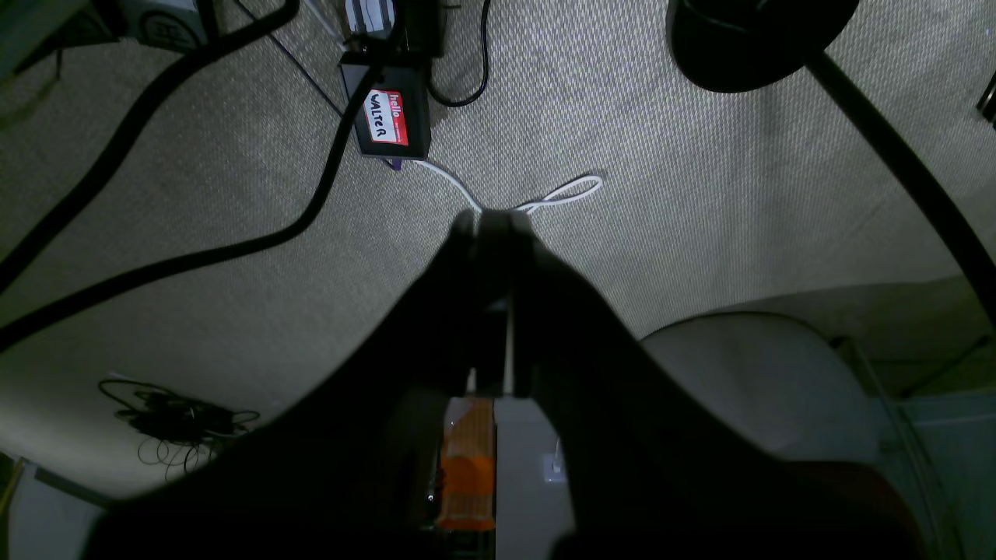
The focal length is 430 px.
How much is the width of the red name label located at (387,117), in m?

0.05 metres

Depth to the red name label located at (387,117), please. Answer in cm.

55 centimetres

